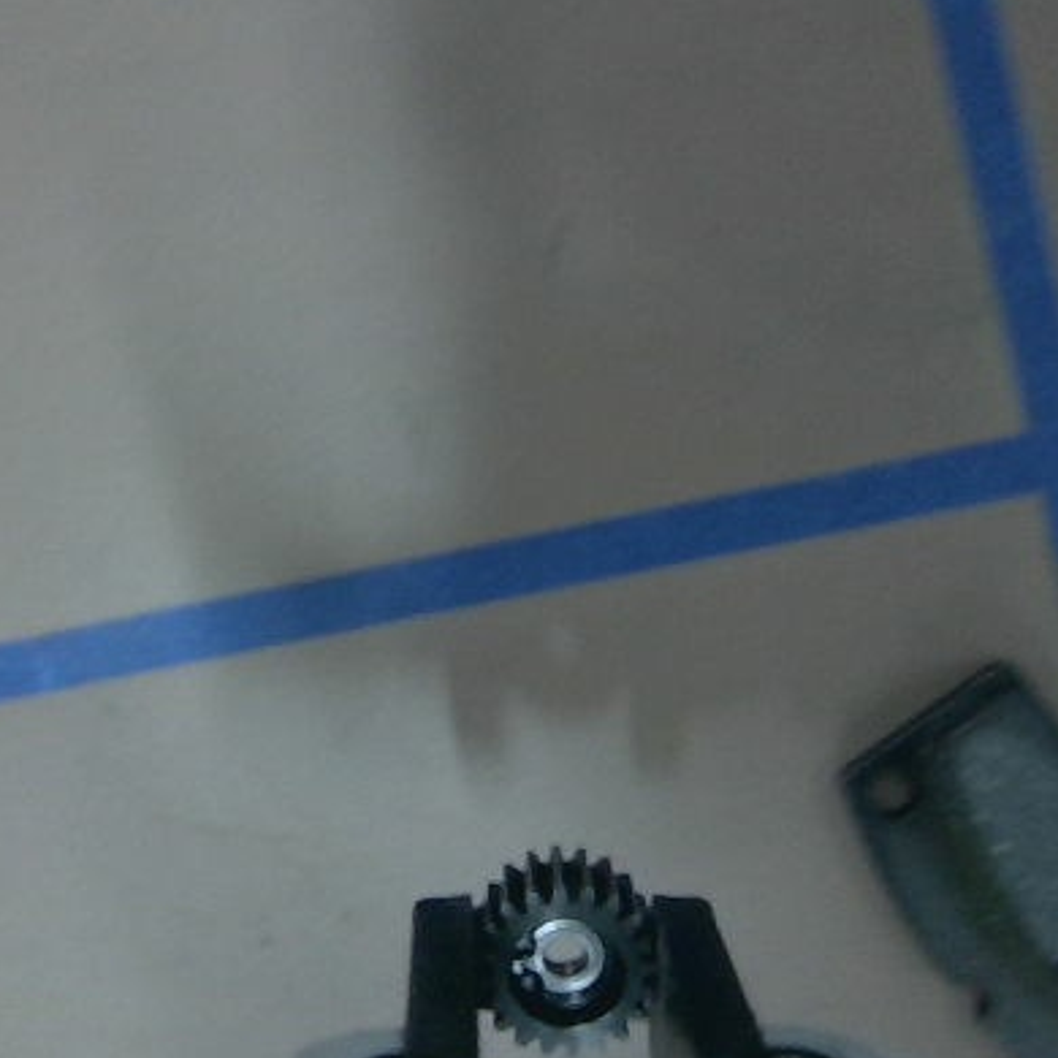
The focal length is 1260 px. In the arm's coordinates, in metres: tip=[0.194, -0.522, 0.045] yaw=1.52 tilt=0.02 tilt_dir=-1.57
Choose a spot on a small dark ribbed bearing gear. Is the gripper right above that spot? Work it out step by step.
Small dark ribbed bearing gear: pixel (568, 926)
Spot straight below the gripper: (560, 976)
Gap right in the picture: about 0.000 m
Gap up in the picture: about 0.011 m
Picture right, in the arm's axes = (cos(yaw), sin(yaw)) = (cos(1.52), sin(1.52)) = (0.051, 0.999)
Picture up, in the arm's axes = (-sin(yaw), cos(yaw)) = (-0.999, 0.051)
Move = gap right * picture right + gap up * picture up = 0.000 * (0.051, 0.999) + 0.011 * (-0.999, 0.051) = (-0.011, 0.001) m
Goal = tip + move = (0.194, -0.522) + (-0.011, 0.001) = (0.183, -0.521) m
Length of the move = sqrt((-0.011)^2 + 0.001^2) = 0.011 m
Lined up (within 0.02 m)? 0.011 < 0.02, so yes
